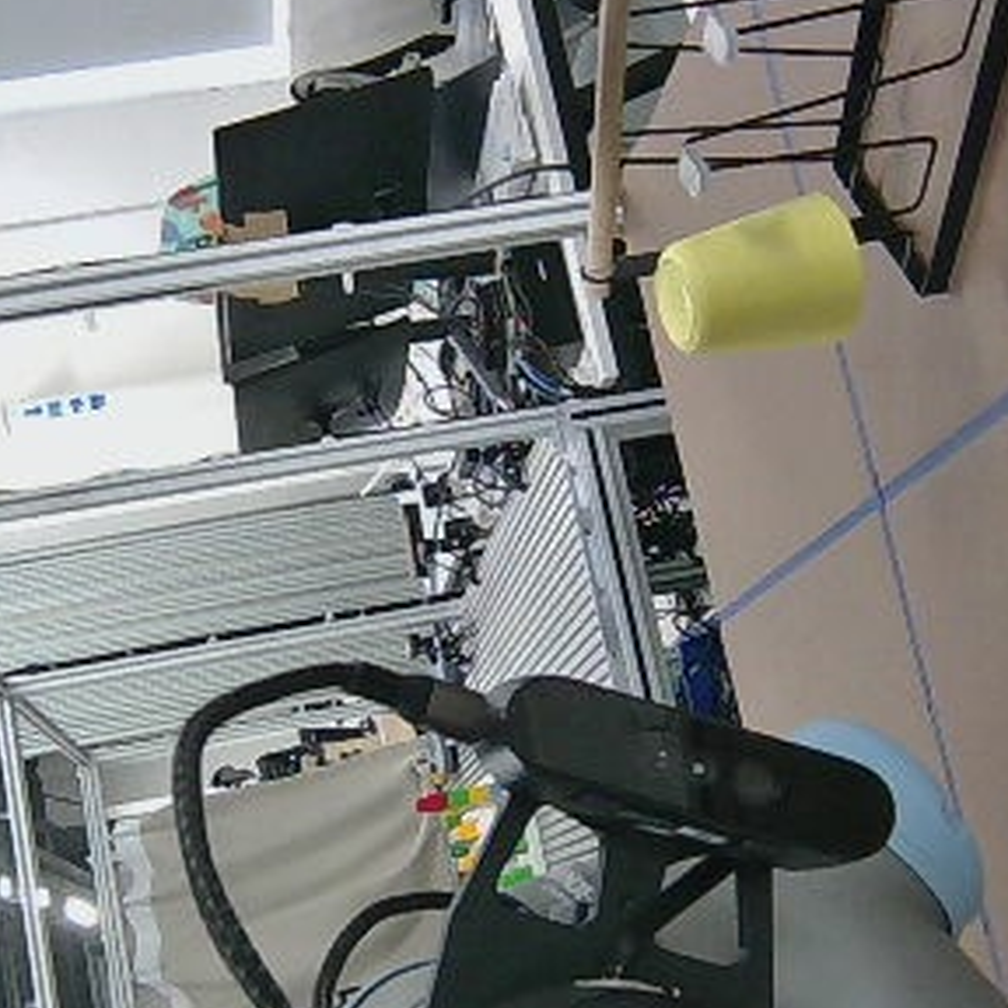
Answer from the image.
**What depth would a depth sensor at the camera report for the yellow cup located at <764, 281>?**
31.3in.

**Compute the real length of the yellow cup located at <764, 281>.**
4.0in.

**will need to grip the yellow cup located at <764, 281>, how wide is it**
2.5in.

